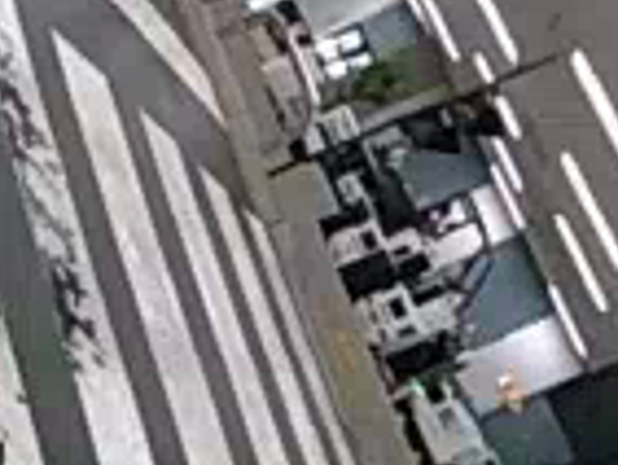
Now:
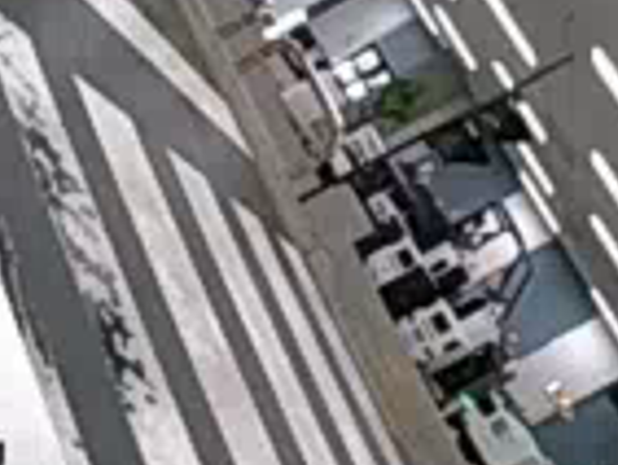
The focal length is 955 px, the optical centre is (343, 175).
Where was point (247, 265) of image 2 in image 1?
[210, 234]
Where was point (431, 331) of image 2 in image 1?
[388, 315]
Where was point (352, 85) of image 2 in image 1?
[333, 63]
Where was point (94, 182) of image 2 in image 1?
[61, 138]
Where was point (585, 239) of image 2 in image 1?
[548, 237]
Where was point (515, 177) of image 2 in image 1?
[485, 170]
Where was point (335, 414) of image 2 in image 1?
[284, 391]
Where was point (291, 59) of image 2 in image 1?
[274, 32]
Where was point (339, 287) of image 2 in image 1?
[300, 264]
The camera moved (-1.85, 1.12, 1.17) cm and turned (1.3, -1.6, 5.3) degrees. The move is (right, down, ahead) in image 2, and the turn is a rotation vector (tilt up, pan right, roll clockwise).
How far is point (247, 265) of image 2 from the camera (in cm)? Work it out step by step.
Same point in image 1: (210, 234)
Lens distortion: small
Without the rotation = (210, 234) rotated by (-1.3, 1.6, -5.3) degrees = (244, 266)
Disparity in x = 244 - 247 = -3 px, too small to triangulate
Depth ≈ 518.8 cm
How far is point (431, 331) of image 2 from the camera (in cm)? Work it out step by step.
Same point in image 1: (388, 315)
Lens distortion: small
Without the rotation = (388, 315) rotated by (-1.3, 1.6, -5.3) degrees = (429, 331)
Disparity in x = 429 - 431 = -2 px, too small to triangulate
Depth ≈ 896.1 cm
